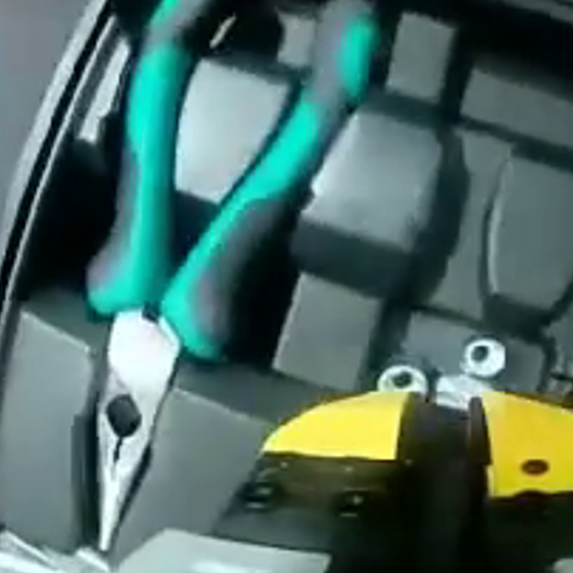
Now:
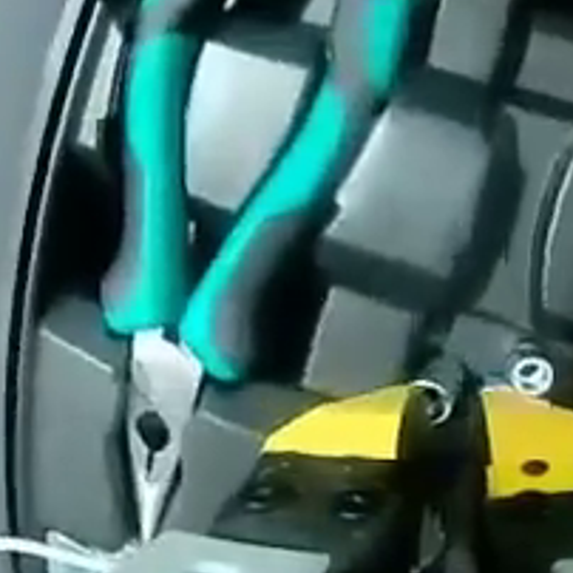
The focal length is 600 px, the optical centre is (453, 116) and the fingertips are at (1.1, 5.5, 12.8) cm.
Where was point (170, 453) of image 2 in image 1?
[139, 439]
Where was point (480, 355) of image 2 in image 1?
[439, 341]
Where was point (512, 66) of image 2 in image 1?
[456, 94]
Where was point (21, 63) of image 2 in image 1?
[25, 75]
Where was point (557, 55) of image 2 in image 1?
[494, 89]
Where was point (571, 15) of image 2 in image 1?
[505, 56]
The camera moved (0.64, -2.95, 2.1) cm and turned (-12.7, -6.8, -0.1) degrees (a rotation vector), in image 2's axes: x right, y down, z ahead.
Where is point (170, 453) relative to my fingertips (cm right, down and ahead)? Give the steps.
In image 1: (139, 439)
Lens distortion: significant, but it mostly cancels in the depth
Without the rotation = (139, 439) rotated by (12.7, 6.8, 0.1) degrees = (246, 272)
Parallax in y = 272 − 453 = -181 px
Pixels from centre = 272 − 116 = 156 px
Depth = (focal length × move down − pixels from centre × move ahead) / parallax = (600 × (-2.95) − 156 × 2.1) / (-181) = (-1770 − 327.6) / (-181) = -2097.6 / (-181) = 11.6 cm
Right of the camera ≈ -6.8 cm
Down from the camera ≈ 8.1 cm
From the fingertips = (right, down, depth) − fingertips = (-6.8, 8.1, 11.6) − (1.1, 5.5, 12.8) = (-7.9, 2.6, -1.2) cm
Between the fingers? no
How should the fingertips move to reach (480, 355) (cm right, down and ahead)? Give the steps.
In image 1: (439, 341)
Lens distortion: significant, but it mostly cancels in the depth
Without the rotation = (439, 341) rotated by (12.7, 6.8, 0.1) degrees = (509, 199)
Parallax in y = 199 − 355 = -156 px
Pixels from centre = 199 − 116 = 83 px
Depth = (focal length × move down − pixels from centre × move ahead) / parallax = (600 × (-2.95) − 83 × 2.1) / (-156) = (-1770 − 174.3) / (-156) = -1944.3 / (-156) = 12.5 cm
Right of the camera ≈ 0.6 cm
Down from the camera ≈ 5.3 cm
From the fingertips = (right, down, depth) − fingertips = (0.6, 5.3, 12.5) − (1.1, 5.5, 12.8) = (-0.5, -0.2, -0.3) cm
Between the fingers? yes
